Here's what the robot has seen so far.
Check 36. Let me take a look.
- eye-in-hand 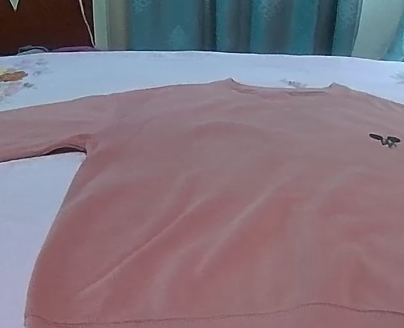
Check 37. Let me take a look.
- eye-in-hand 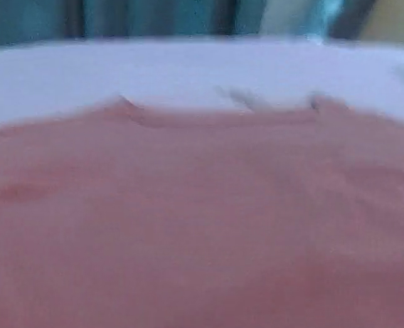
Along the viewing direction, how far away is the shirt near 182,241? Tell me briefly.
The shirt near 182,241 is at a depth of 23.5 cm.
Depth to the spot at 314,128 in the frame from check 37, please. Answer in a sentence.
Seen from the camera, the spot at 314,128 in the frame from check 37 lies at a depth of 36.8 cm.
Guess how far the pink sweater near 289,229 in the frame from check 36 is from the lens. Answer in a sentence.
Looking through the camera, the pink sweater near 289,229 in the frame from check 36 is about 40.9 cm away.
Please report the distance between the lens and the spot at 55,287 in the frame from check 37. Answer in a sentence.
Judging by eye, the spot at 55,287 in the frame from check 37 is 19.8 cm from the camera.
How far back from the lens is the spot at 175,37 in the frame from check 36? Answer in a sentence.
Measured from the camera, the spot at 175,37 in the frame from check 36 is 171.4 cm away.
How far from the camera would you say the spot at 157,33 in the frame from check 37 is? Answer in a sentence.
The spot at 157,33 in the frame from check 37 has a depth from the camera of 133.8 cm.
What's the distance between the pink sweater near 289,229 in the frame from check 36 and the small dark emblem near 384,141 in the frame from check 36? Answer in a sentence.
The vector from the pink sweater near 289,229 in the frame from check 36 to the small dark emblem near 384,141 in the frame from check 36 has a length of 26.2 cm.
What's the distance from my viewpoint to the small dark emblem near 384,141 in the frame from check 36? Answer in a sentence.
The distance between the camera and the small dark emblem near 384,141 in the frame from check 36 comes out to 59.0 cm.
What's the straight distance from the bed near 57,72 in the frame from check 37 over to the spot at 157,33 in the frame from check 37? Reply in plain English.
Straight-line distance, the bed near 57,72 in the frame from check 37 to the spot at 157,33 in the frame from check 37: 94.9 cm.
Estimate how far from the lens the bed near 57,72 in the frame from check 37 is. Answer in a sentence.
From where the picture was taken, the bed near 57,72 in the frame from check 37 is about 43.6 cm away.
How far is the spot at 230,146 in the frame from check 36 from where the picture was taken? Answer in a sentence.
The z-distance from the camera to the spot at 230,146 in the frame from check 36 is 55.6 cm.
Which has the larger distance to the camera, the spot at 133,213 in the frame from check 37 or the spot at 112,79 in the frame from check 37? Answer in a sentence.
Of the spot at 133,213 in the frame from check 37 and the spot at 112,79 in the frame from check 37, the more distant from the viewpoint is the spot at 112,79 in the frame from check 37.
